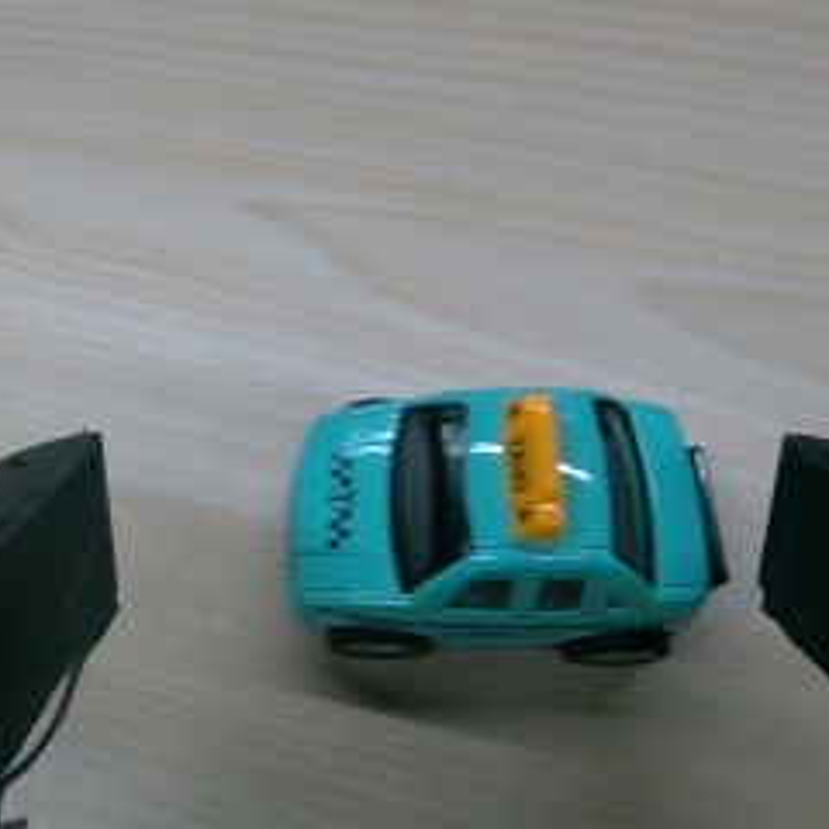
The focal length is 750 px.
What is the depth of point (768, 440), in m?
0.139
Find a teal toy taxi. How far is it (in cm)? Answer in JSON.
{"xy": [506, 519], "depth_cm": 10.3}
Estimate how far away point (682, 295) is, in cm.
15.5
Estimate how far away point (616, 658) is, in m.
0.116
